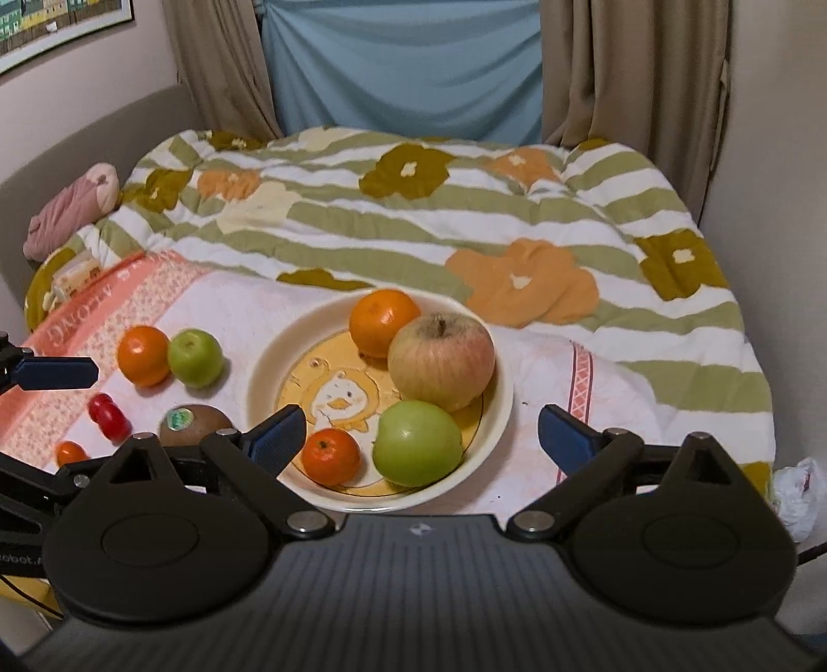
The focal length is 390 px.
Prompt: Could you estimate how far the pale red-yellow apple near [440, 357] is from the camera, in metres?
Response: I'd say 0.242 m.

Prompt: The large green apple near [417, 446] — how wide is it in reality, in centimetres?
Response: Maybe 5.3 cm.

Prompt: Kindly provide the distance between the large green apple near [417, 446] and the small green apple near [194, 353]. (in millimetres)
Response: Best guess: 212 mm.

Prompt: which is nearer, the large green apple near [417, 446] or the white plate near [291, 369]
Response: The large green apple.

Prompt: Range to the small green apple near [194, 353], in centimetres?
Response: Somewhere near 29.1 cm.

